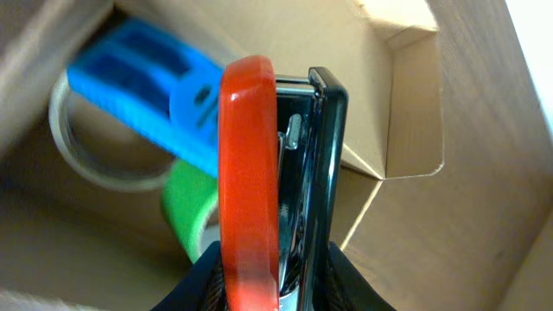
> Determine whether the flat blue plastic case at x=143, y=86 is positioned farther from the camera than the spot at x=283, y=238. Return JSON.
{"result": true}
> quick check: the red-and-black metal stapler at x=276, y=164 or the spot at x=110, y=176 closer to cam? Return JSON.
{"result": "red-and-black metal stapler at x=276, y=164"}
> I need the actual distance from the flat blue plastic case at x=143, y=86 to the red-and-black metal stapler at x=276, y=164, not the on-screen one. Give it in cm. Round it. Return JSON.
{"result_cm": 11}
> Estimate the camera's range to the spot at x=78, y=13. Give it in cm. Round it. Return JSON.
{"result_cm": 11}
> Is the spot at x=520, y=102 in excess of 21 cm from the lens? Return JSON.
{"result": true}
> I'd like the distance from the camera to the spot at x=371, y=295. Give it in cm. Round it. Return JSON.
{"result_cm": 6}
